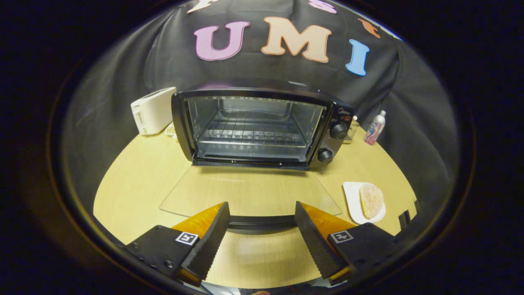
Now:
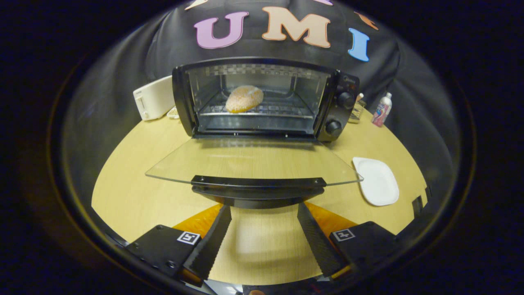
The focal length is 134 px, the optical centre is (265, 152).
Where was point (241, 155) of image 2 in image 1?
[238, 181]
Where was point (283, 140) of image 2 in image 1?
[277, 167]
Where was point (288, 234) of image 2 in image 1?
[280, 251]
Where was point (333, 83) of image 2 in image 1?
[327, 115]
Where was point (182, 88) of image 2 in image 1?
[182, 116]
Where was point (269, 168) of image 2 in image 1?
[263, 194]
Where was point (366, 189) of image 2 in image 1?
[353, 211]
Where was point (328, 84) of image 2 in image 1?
[323, 116]
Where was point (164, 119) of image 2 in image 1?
[161, 136]
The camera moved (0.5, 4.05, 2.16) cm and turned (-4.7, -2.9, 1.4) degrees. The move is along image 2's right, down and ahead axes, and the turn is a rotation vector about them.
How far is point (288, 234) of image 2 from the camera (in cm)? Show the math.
In image 1: (280, 251)
Lens distortion: too large to triangulate
Estimated depth ≈ 15.2 cm
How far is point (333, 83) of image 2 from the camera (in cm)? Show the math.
In image 1: (327, 115)
Lens distortion: too large to triangulate
Estimated depth ≈ 17.9 cm
